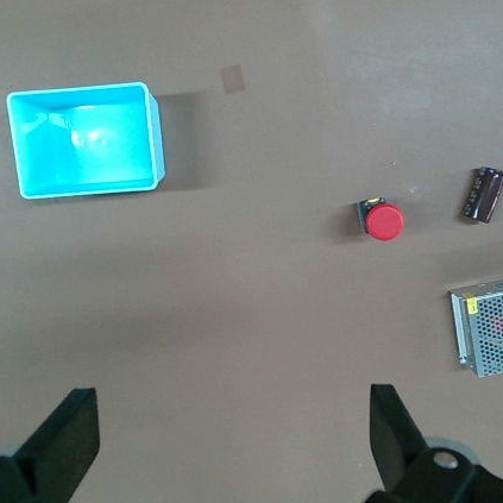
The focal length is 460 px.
- Does the photo show a button? Answer in JSON.
- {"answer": true}
